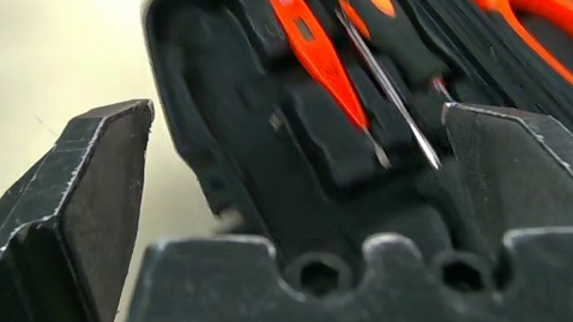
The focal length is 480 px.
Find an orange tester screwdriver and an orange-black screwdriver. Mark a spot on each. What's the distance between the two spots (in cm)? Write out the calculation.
Orange tester screwdriver: pixel (308, 48), depth ≈ 22.9 cm
Orange-black screwdriver: pixel (375, 10), depth ≈ 23.6 cm
Gap across the image ≈ 4.0 cm
Depth gap = 23.6 - 22.9 = 0.7 cm
Total distance = √(gap across the image² + depth gap²) = √(4.0² + 0.7²) = 4.1 cm
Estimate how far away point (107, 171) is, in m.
0.07
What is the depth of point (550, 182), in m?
0.07
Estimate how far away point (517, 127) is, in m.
0.07
